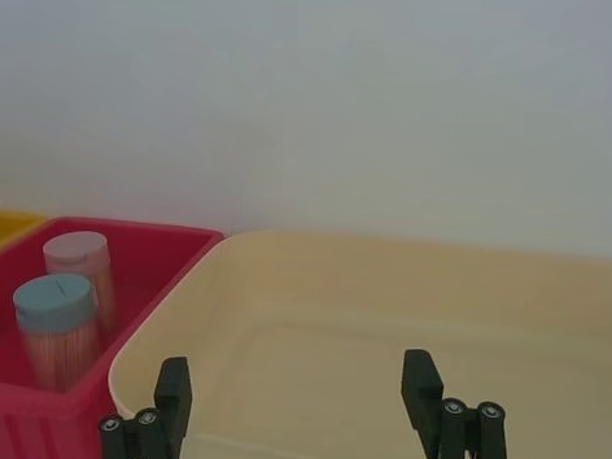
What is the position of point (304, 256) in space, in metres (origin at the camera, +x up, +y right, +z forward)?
(-0.024, -0.002, 0.451)

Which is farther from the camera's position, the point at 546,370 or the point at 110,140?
the point at 110,140

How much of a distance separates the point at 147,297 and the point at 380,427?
248mm

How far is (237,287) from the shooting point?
44.5 centimetres

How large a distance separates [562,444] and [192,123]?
37.1cm

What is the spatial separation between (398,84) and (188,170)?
0.198m

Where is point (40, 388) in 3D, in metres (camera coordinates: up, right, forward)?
(-0.110, -0.184, 0.337)

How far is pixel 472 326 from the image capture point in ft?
1.426

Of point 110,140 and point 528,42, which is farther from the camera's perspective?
point 110,140

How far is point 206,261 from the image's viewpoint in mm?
398

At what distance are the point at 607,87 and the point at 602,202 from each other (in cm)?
8.4

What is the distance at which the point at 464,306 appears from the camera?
1.433 feet

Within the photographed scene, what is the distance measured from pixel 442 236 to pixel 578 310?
121mm

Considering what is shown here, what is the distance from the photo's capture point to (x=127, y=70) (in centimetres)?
44.1

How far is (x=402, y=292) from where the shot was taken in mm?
444

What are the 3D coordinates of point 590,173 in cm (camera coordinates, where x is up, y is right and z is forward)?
(4.1, 20.9, 38.9)

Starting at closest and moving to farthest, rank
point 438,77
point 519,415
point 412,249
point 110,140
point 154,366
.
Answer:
1. point 154,366
2. point 519,415
3. point 438,77
4. point 412,249
5. point 110,140

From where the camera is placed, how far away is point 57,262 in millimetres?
383

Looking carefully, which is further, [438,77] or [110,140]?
[110,140]

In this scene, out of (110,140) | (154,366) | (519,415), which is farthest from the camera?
(110,140)

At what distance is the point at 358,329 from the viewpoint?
0.447 m

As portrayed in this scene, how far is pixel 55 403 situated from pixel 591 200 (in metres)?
0.390

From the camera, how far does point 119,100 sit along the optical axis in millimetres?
452
